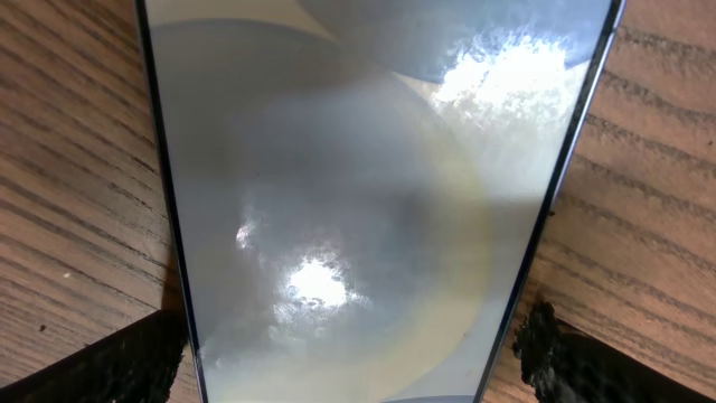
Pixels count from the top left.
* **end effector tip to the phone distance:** 5.6 cm
